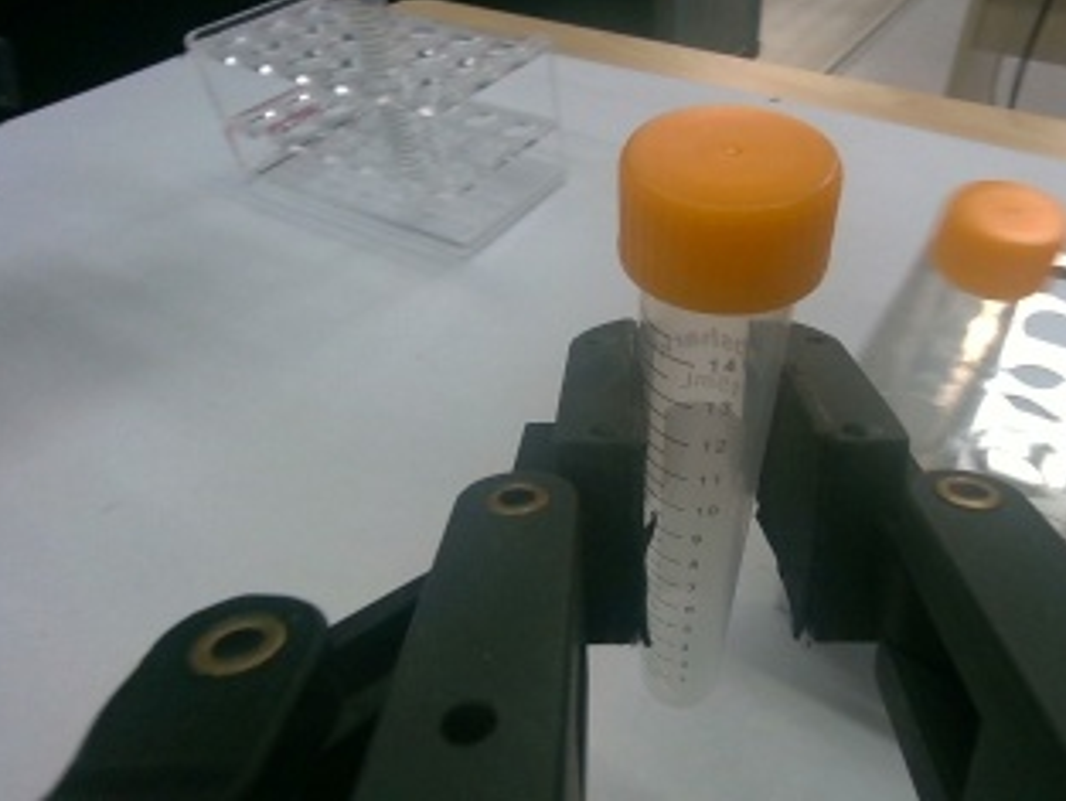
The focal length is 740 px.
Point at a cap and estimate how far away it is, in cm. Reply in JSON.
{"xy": [1006, 226], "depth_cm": 11.9}
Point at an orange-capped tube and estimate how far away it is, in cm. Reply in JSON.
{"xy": [730, 165], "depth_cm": 5.9}
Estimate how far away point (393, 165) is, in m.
0.332
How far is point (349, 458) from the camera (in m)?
0.254
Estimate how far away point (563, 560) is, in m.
0.063
